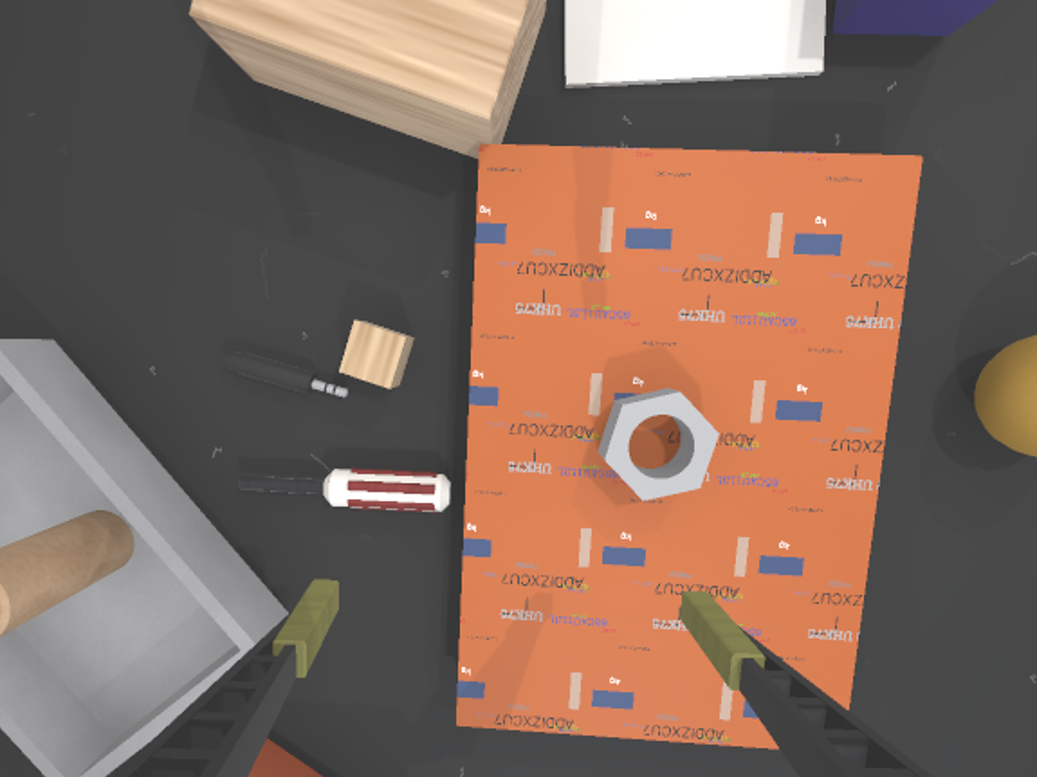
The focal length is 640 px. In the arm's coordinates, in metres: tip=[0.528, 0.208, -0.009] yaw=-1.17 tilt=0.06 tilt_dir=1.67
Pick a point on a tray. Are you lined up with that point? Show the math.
Tray: pixel (105, 631)
Spot straight below the gripper: (511, 505)
Gap right in the picture ≈ -0.168 m
Gap up in the picture ≈ -0.068 m
Picture right, in the arm's axes = (cos(yaw), sin(yaw)) = (cos(-1.17), sin(-1.17)) = (0.390, -0.921)
Picture up, in the arm's axes = (-sin(yaw), cos(yaw)) = (0.921, 0.390)
Move = gap right × picture right + gap up × picture up = -0.168 × (0.390, -0.921) + (-0.068) × (0.921, 0.390) = (-0.128, 0.128) m
New position = tip + move = (0.528, 0.208) + (-0.128, 0.128) = (0.400, 0.336) m
Length of the move = √((-0.128)² + 0.128²) = 0.181 m
Lined up (within 0.02 m)? 0.181 ≥ 0.02, so no
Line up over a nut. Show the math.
Nut: pixel (686, 457)
Spot straight below the gripper: (511, 505)
Gap right in the picture ≈ 0.057 m
Gap up in the picture ≈ 0.022 m
Picture right, in the arm's axes = (cos(yaw), sin(yaw)) = (cos(-1.17), sin(-1.17)) = (0.390, -0.921)
Picture up, in the arm's axes = (-sin(yaw), cos(yaw)) = (0.921, 0.390)
Move = gap right × picture right + gap up × picture up = 0.057 × (0.390, -0.921) + 0.022 × (0.921, 0.390) = (0.042, -0.044) m
New position = tip + move = (0.528, 0.208) + (0.042, -0.044) = (0.570, 0.164) m
Length of the move = √(0.042² + (-0.044)²) = 0.061 m
Lined up before the move (within 0.02 m)? 0.061 ≥ 0.02, so no
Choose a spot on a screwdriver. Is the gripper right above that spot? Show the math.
Screwdriver: pixel (367, 489)
Spot straight below the gripper: (511, 505)
Gap right in the picture ≈ -0.055 m
Gap up in the picture ≈ 0.001 m
Picture right, in the arm's axes = (cos(yaw), sin(yaw)) = (cos(-1.17), sin(-1.17)) = (0.390, -0.921)
Picture up, in the arm's axes = (-sin(yaw), cos(yaw)) = (0.921, 0.390)
Move = gap right × picture right + gap up × picture up = -0.055 × (0.390, -0.921) + 0.001 × (0.921, 0.390) = (-0.021, 0.051) m
New position = tip + move = (0.528, 0.208) + (-0.021, 0.051) = (0.507, 0.259) m
Length of the move = √((-0.021)² + 0.051²) = 0.055 m
Lined up (within 0.02 m)? 0.055 ≥ 0.02, so no
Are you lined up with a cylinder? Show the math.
Cylinder: pixel (27, 577)
Spot straight below the gripper: (511, 505)
Gap right in the picture ≈ -0.154 m
Gap up in the picture ≈ -0.023 m
Picture right, in the arm's axes = (cos(yaw), sin(yaw)) = (cos(-1.17), sin(-1.17)) = (0.390, -0.921)
Picture up, in the arm's axes = (-sin(yaw), cos(yaw)) = (0.921, 0.390)
Move = gap right × picture right + gap up × picture up = -0.154 × (0.390, -0.921) + (-0.023) × (0.921, 0.390) = (-0.081, 0.133) m
New position = tip + move = (0.528, 0.208) + (-0.081, 0.133) = (0.447, 0.341) m
Length of the move = √((-0.081)² + 0.133²) = 0.156 m
Lined up (within 0.02 m)? 0.156 ≥ 0.02, so no
